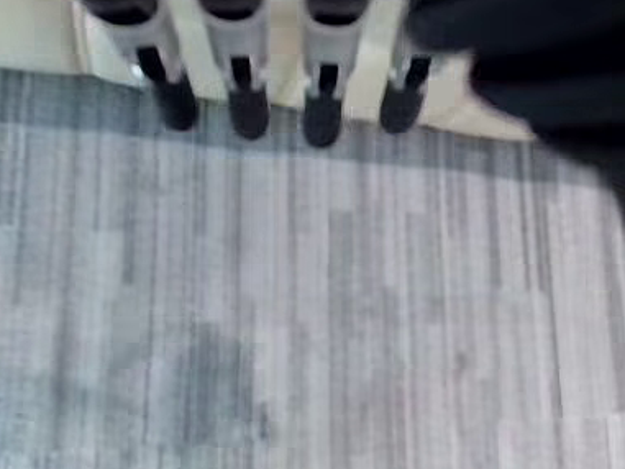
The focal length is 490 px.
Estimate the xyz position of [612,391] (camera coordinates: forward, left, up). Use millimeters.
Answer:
(713, -438, -229)

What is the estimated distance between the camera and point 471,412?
2.083 ft

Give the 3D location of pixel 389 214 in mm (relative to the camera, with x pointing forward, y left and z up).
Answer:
(666, -104, 27)

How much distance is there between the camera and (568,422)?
677 mm

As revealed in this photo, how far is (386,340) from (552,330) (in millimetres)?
263

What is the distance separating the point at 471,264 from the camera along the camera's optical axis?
0.69 meters

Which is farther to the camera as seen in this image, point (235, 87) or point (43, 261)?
point (43, 261)

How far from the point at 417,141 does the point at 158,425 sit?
0.50 m

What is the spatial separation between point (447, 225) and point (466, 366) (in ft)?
0.63

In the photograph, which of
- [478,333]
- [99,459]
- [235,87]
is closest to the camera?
[235,87]

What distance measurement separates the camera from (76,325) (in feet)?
1.73

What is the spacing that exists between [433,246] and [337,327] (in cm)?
18.1

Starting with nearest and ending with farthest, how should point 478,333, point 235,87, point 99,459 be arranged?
point 235,87 → point 99,459 → point 478,333

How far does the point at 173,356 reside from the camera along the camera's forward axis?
0.55 m

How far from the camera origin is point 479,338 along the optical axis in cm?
66.5

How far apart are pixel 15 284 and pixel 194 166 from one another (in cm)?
23.3

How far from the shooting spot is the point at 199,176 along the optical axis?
0.60 metres

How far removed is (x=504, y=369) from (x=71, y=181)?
1.955ft

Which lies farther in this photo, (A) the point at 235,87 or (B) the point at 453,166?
(B) the point at 453,166

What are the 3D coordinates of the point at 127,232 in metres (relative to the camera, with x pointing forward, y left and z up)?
(0.562, 0.212, 0.002)

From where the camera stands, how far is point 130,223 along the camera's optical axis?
56.4 centimetres

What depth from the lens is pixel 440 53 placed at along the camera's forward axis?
12.6cm

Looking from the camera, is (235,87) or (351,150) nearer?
(235,87)
